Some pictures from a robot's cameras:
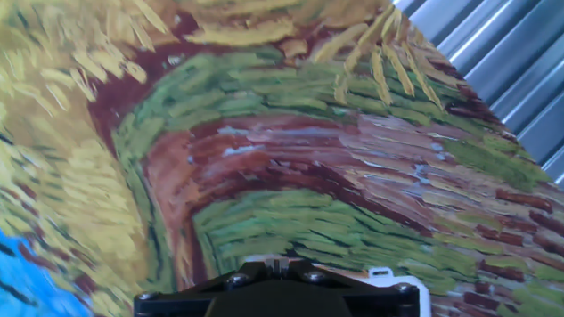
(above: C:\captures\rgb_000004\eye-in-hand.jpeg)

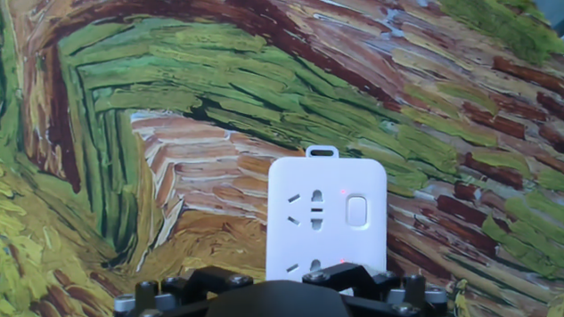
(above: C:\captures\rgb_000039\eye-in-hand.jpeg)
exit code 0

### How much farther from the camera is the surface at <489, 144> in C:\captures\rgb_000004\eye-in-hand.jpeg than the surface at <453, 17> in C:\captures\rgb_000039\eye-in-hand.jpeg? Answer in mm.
114 mm

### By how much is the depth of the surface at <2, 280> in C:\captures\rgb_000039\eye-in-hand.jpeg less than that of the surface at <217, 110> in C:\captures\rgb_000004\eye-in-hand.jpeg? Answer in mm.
135 mm

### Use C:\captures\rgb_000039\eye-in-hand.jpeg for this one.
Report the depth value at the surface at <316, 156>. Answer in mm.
275 mm

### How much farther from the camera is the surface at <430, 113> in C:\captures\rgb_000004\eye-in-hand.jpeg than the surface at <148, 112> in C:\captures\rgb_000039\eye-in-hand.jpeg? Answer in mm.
125 mm

